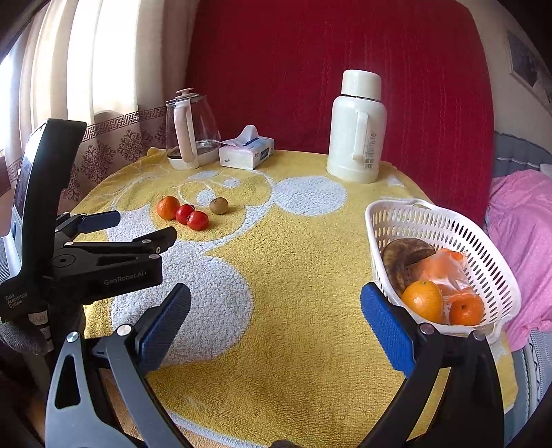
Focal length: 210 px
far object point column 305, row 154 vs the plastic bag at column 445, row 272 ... Point column 305, row 154.
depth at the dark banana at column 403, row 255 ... 177mm.
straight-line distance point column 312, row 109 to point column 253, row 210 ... 757mm.
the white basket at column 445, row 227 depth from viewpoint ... 198mm.
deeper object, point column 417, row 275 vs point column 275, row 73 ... Point column 275, row 73.
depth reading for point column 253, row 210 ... 322mm.
